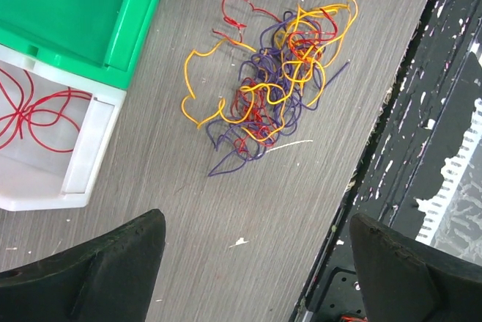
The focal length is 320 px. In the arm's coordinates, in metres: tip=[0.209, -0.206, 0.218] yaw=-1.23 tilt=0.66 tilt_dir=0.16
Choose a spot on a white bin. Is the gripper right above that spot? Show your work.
White bin: at (91, 147)
Spot straight below the gripper: (232, 153)
Offset right in the image ≈ -0.131 m
Offset up in the image ≈ 0.014 m
Image right, in the arm's axes = (cos(yaw), sin(yaw)) = (cos(-1.23), sin(-1.23)) = (0.334, -0.942)
Image up, in the arm's axes = (-sin(yaw), cos(yaw)) = (0.942, 0.334)
Move = offset right × image right + offset up × image up = -0.131 × (0.334, -0.942) + 0.014 × (0.942, 0.334) = (-0.031, 0.128) m
New position = tip + move = (0.209, -0.206) + (-0.031, 0.128) = (0.178, -0.078) m
Length of the move = √((-0.031)² + 0.128²) = 0.132 m
Lined up (within 0.02 m)? 0.132 ≥ 0.02, so no
